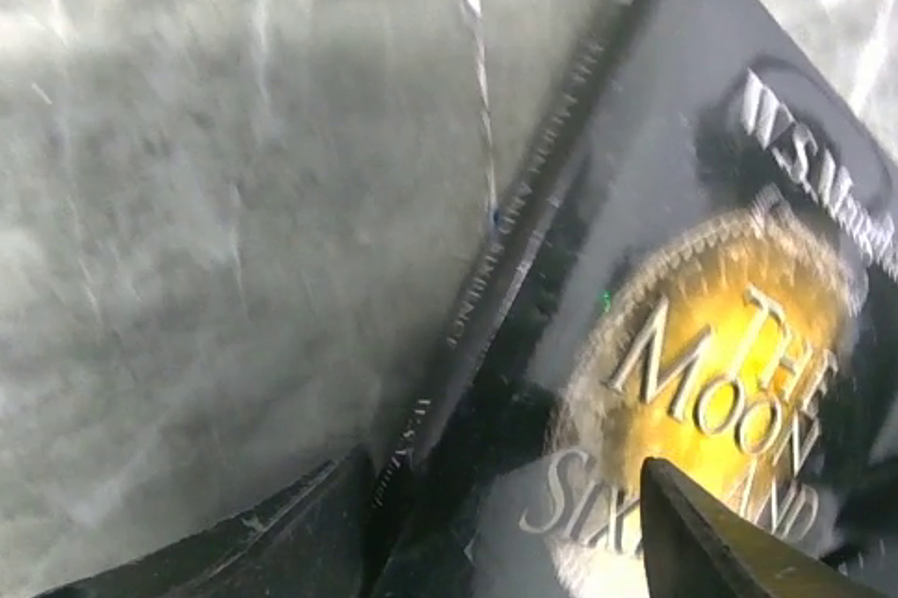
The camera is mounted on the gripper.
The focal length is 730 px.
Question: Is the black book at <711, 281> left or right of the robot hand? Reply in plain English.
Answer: Horizontally, the black book at <711, 281> is offset from the gripper to the right.

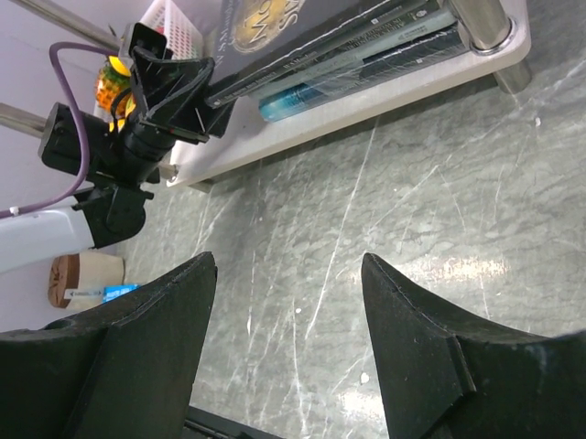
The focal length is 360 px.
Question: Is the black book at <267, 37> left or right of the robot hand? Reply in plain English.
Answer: Horizontally, the black book at <267, 37> is offset from the gripper to the left.

